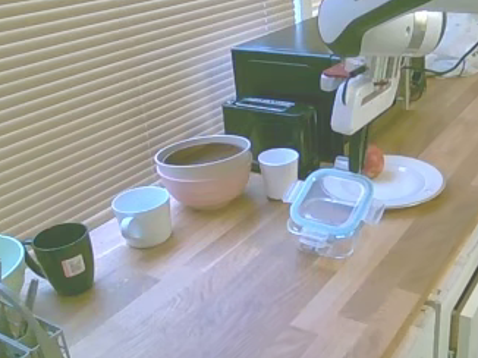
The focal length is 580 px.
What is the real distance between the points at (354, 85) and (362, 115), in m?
0.059
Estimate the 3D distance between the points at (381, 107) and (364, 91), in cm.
10.5
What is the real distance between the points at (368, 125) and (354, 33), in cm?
25.7
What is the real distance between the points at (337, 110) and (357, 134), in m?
0.100
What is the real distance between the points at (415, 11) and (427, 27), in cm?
13.2
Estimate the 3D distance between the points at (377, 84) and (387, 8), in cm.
25.3
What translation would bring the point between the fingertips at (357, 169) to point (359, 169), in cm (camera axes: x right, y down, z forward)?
0.4, 0.1, -1.2
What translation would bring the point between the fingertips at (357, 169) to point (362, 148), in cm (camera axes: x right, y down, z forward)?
0.7, -3.3, -3.6
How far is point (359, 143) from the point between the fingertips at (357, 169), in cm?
6.0
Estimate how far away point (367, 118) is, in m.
0.939
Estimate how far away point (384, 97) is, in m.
0.987
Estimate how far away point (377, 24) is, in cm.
70.7
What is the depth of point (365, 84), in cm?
89.3
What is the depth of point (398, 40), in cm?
78.3
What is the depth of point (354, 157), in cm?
100.4
